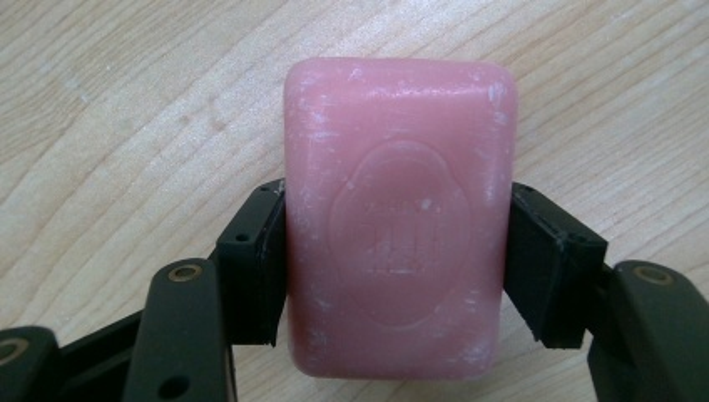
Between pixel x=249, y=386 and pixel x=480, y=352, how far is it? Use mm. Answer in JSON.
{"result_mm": 83}

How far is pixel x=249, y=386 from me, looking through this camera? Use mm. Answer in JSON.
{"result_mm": 125}

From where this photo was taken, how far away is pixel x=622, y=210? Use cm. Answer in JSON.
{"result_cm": 11.1}

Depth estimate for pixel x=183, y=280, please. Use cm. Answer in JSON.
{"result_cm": 6.6}

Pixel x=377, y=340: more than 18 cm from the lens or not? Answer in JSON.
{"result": false}

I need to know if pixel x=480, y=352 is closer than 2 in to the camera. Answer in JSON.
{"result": false}

